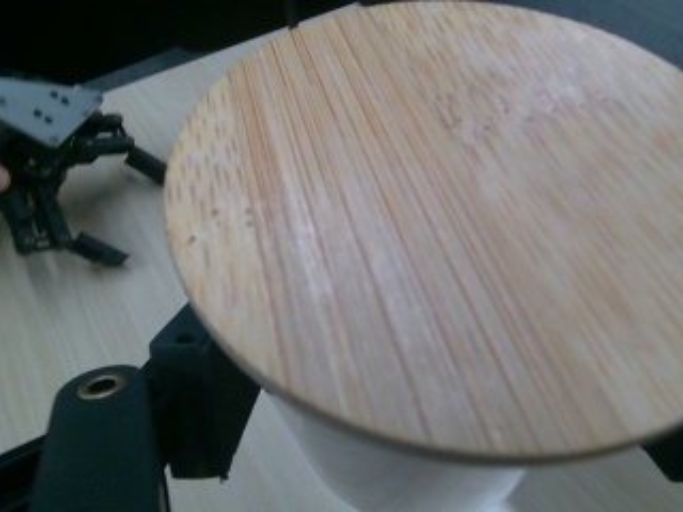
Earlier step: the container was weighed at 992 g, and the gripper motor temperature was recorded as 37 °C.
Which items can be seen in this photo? The photo shows a white container with a round wooden lid, a dark mechanical gripper, and the black jaws of another gripper.
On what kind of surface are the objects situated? The objects are situated on a light-coloured surface with a wood-grain appearance.
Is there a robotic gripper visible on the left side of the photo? Yes, a dark robotic gripper is visible on the left side.
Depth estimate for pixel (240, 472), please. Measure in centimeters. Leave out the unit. 29.6
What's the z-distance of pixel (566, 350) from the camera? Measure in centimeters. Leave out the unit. 5.8
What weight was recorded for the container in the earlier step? The recorded weight of the container was 992 g.
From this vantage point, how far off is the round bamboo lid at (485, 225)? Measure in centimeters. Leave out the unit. 7.0
